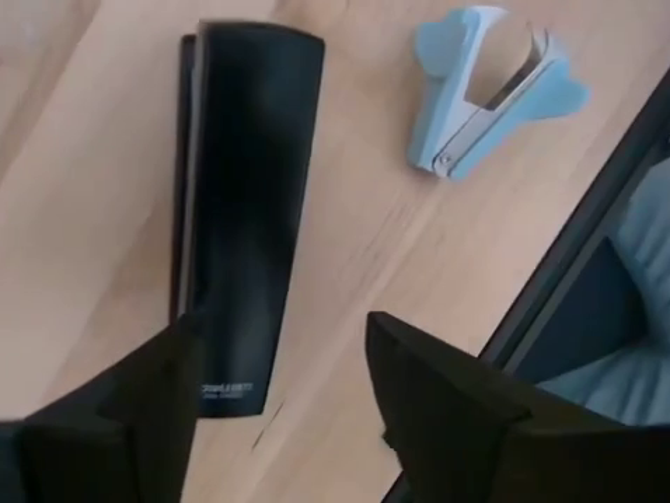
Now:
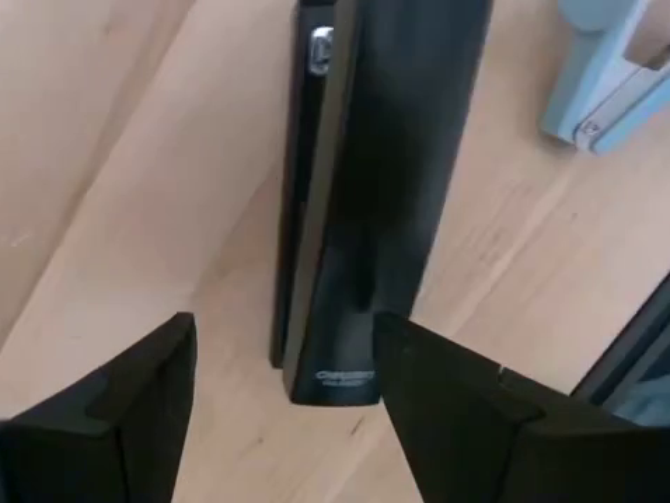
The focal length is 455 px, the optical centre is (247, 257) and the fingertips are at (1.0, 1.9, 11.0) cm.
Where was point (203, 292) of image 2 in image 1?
[101, 312]
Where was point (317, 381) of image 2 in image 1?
[201, 399]
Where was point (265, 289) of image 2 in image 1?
[162, 309]
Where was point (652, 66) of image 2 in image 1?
[489, 107]
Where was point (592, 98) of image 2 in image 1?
[443, 134]
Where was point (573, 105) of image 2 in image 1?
[429, 140]
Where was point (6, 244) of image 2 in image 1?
out of view
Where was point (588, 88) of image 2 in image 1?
[438, 126]
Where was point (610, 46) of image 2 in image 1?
[452, 90]
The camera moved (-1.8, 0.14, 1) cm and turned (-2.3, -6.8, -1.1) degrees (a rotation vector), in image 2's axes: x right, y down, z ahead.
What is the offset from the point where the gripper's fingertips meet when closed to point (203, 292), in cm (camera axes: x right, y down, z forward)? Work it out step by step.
Match in image 1: (101, 312)
Lens distortion: small
With the camera's turn undone = (101, 312) rotated by (2.3, 6.8, 1.1) degrees = (158, 290)
Parallax in x = 158 - 203 = -45 px
Pixels from centre = 158 - 247 = -89 px
Depth = (focal length × move right - pixels from centre × move ahead) / parallax = (455 × (-1.8) - (-89) × 1) / (-45) = (-819 - (-89)) / (-45) = -730 / (-45) = 16.2 cm
Right of the camera = (x - centre x) × depth / focal length = (203 - 247) × 16.2 / 455 = -1.6 cm
Down from the camera = (y - centre y) × depth / focal length = (292 - 257) × 16.2 / 455 = 1.2 cm
Offset = (right, down, depth) - fingertips = (-1.6, 1.2, 16.2) - (1.0, 1.9, 11.0) = (-2.6, -0.7, 5.2) cm
Would the fingertips close on that exact spot? no
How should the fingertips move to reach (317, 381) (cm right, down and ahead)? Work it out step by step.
Match in image 1: (201, 399)
Lens distortion: small
With the camera's turn undone = (201, 399) rotated by (2.3, 6.8, 1.1) degrees = (253, 378)
Parallax in x = 253 - 317 = -64 px
Pixels from centre = 253 - 247 = 6 px
Depth = (focal length × move right - pixels from centre × move ahead) / parallax = (455 × (-1.8) - 6 × 1) / (-64) = (-819 - 6) / (-64) = -825 / (-64) = 12.9 cm
Right of the camera = (x - centre x) × depth / focal length = (317 - 247) × 12.9 / 455 = 2.0 cm
Down from the camera = (y - centre y) × depth / focal length = (381 - 257) × 12.9 / 455 = 3.5 cm
Offset = (right, down, depth) - fingertips = (2.0, 3.5, 12.9) - (1.0, 1.9, 11.0) = (1.0, 1.6, 1.9) cm
Would the fingertips close on that exact spot? no
